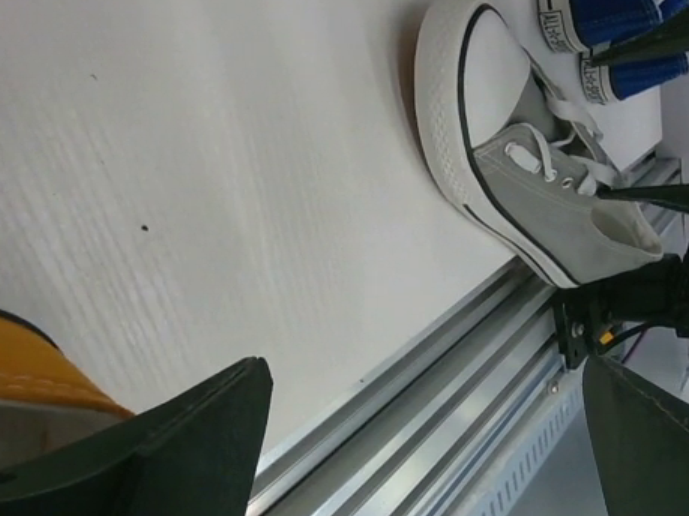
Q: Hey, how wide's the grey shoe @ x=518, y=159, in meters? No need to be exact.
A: Approximately 0.09 meters.
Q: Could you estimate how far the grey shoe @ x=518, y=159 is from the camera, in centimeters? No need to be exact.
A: Approximately 32 centimeters.
